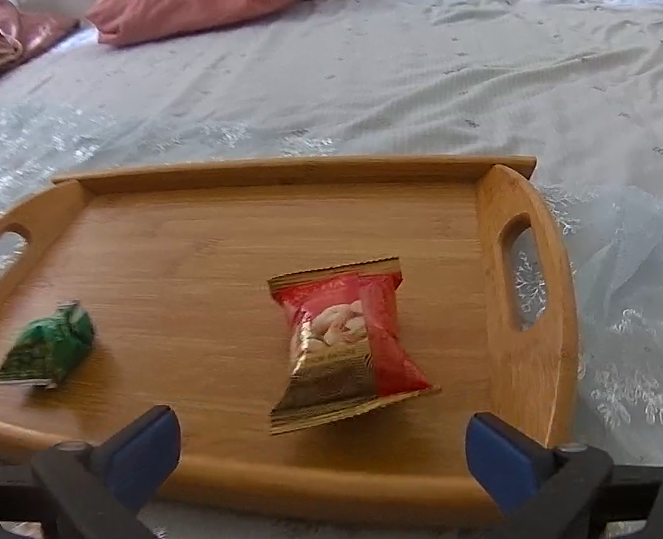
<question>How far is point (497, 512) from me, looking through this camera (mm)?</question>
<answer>It's about 164 mm away.</answer>
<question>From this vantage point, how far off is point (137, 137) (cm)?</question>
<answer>The depth is 51.7 cm.</answer>
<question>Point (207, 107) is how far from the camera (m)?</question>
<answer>It's roughly 0.569 m from the lens.</answer>
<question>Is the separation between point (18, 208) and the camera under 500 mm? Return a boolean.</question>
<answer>true</answer>
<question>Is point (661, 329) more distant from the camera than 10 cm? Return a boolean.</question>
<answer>true</answer>
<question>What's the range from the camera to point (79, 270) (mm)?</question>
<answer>The camera is 335 mm from point (79, 270).</answer>
